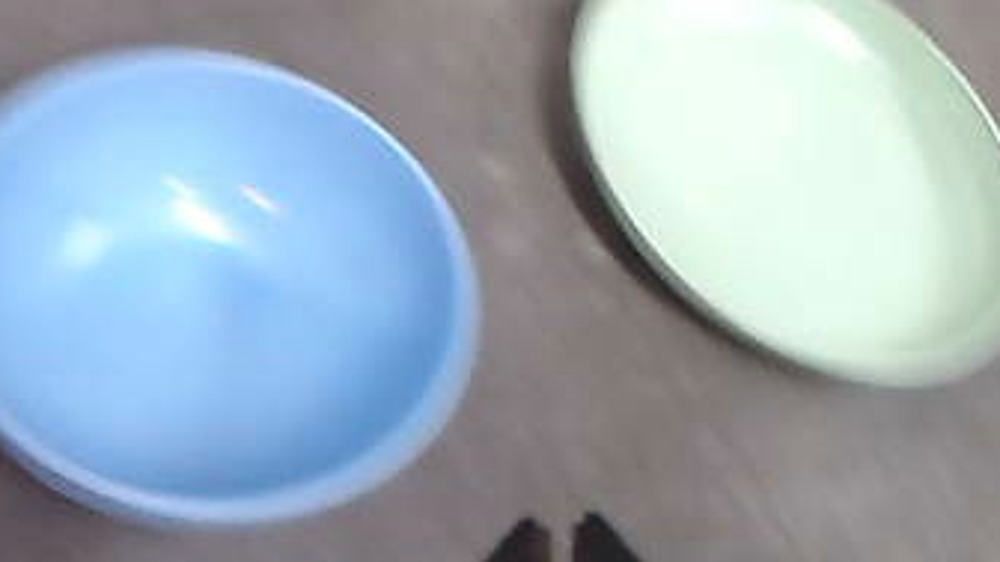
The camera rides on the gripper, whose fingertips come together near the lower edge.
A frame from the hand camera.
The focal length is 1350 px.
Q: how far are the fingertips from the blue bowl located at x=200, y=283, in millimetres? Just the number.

290

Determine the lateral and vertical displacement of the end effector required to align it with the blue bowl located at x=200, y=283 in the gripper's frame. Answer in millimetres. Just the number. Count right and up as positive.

[-106, -80]

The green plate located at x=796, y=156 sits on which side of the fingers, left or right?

right

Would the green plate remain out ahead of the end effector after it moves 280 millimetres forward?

Yes

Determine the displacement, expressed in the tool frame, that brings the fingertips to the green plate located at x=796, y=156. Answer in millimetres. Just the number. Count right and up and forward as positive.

[91, -88, 409]

